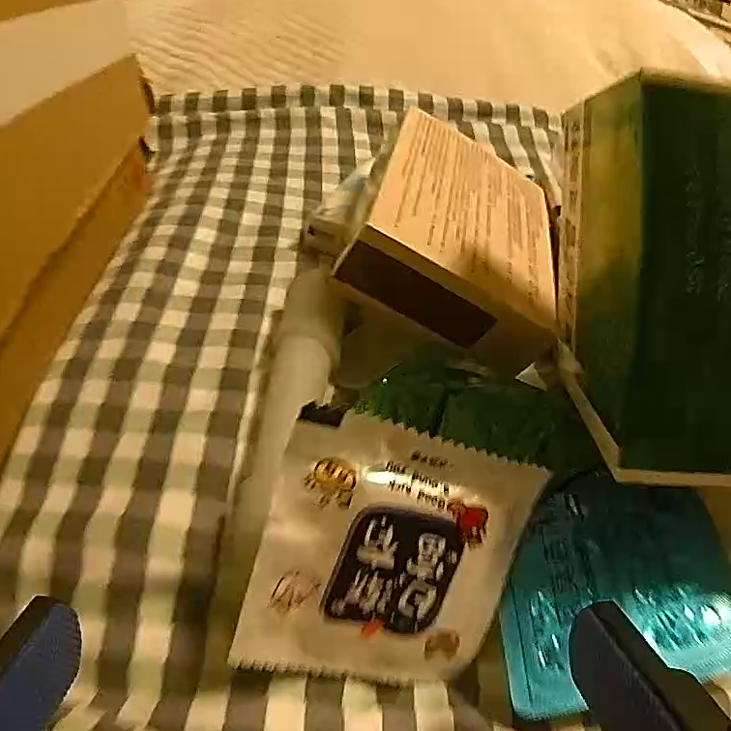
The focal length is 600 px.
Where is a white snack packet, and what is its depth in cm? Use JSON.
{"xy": [392, 530], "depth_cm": 12.3}
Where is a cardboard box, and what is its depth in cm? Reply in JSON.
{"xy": [730, 224], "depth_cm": 8.7}
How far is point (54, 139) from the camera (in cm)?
17.4
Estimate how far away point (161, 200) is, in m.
0.260
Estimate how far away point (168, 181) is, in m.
0.274
